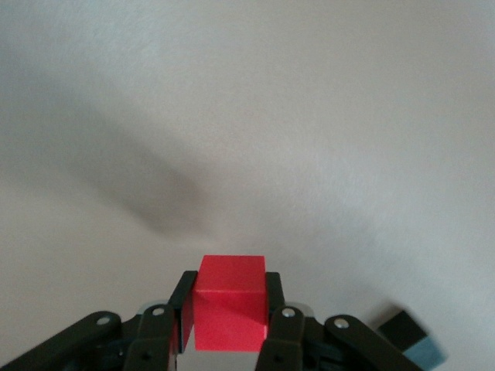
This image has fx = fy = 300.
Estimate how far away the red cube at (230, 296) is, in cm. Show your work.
Actual size ~ 4.7 cm
Edges: (230, 256), (230, 351)
Size in the image = 351 - 256 = 95 px
Depth = focal length * actual size / size in the image = 300 * 4.7 / 95 = 14.8 cm
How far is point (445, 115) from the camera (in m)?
0.241
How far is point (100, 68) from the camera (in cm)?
20.6
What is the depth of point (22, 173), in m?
0.221
